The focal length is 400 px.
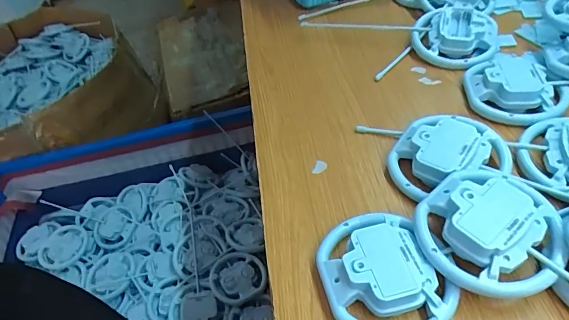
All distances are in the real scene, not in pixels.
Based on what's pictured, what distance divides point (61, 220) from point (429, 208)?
39.57 inches

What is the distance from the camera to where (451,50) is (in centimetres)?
50.7

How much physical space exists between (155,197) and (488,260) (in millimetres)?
857

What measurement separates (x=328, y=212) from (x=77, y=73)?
4.032 feet

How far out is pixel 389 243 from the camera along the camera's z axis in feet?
0.98

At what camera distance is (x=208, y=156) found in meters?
1.08

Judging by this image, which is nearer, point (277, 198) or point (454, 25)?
point (277, 198)

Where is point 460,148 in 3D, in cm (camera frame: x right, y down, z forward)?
(15.5, -1.0, 35.3)

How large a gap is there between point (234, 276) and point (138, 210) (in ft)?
1.29

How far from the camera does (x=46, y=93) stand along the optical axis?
1205mm

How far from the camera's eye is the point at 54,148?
3.418ft

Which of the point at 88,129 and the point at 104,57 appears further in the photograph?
the point at 104,57

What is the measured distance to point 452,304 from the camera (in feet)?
0.93

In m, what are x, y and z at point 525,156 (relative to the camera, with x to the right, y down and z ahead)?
(0.225, -0.003, 0.374)

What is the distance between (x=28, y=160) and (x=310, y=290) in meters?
1.00

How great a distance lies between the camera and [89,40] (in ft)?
4.34

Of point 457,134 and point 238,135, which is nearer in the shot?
point 457,134

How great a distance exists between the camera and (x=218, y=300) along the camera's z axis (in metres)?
0.73

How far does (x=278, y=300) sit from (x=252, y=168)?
0.78 metres

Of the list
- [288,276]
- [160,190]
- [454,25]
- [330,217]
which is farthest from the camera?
[160,190]

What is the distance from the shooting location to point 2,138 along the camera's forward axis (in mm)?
1014

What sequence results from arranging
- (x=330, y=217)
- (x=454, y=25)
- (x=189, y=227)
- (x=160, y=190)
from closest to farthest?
(x=330, y=217), (x=454, y=25), (x=189, y=227), (x=160, y=190)

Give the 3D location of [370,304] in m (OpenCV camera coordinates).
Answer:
(0.061, 0.103, 0.285)
